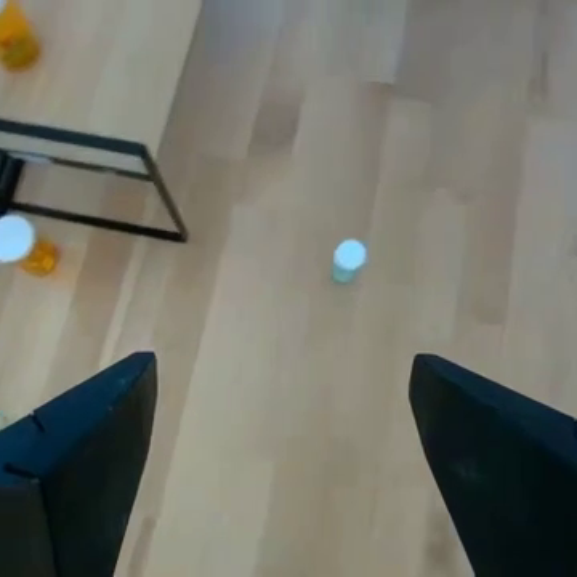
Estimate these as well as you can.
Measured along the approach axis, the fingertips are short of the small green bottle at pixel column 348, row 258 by 14 inches.
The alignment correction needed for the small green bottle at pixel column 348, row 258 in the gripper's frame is 4 inches to the right and 3 inches down.
